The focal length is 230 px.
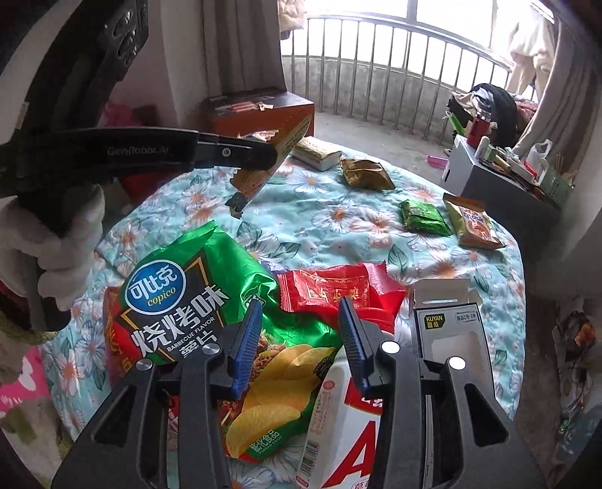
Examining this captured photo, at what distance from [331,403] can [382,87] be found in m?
2.260

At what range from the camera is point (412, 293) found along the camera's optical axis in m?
0.183

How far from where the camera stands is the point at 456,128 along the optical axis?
101.8 centimetres

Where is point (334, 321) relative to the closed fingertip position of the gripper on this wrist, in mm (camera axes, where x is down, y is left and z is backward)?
(23, -28, -51)

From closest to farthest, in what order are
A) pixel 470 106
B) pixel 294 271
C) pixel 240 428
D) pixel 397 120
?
1. pixel 240 428
2. pixel 294 271
3. pixel 470 106
4. pixel 397 120

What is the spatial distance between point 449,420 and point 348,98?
235.5 cm

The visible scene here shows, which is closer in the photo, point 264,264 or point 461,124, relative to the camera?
point 264,264

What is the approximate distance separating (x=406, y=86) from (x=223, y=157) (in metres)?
2.172

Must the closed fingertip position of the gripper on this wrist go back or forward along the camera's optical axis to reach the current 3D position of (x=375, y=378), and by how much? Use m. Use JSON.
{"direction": "back", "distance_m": 0.065}

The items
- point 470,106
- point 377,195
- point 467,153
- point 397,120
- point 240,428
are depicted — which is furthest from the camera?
point 397,120

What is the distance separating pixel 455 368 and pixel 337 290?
145mm

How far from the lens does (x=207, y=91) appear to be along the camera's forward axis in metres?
1.050

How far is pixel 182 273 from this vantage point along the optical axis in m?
0.182

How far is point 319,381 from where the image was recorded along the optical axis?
15.8cm

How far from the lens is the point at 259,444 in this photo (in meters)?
0.127

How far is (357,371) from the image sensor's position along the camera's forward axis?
0.244ft

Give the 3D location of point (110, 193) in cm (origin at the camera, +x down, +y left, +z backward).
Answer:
(-30.0, 103.5, -93.7)

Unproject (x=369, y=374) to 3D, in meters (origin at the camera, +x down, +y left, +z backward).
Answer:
(0.043, -0.024, -0.069)

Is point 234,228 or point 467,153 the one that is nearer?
point 234,228

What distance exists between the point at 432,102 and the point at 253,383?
2.266 meters

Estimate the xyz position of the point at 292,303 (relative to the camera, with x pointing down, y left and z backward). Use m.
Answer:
(0.044, 0.005, -0.181)

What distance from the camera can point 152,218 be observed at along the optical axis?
0.960 feet

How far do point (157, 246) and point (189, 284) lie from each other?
0.419ft

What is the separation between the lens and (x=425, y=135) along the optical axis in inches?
68.58

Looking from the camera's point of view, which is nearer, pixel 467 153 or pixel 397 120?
pixel 467 153

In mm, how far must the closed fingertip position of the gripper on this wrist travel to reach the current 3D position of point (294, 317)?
54

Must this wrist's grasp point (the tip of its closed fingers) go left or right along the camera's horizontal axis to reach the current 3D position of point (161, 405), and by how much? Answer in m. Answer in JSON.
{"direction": "left", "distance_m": 0.046}
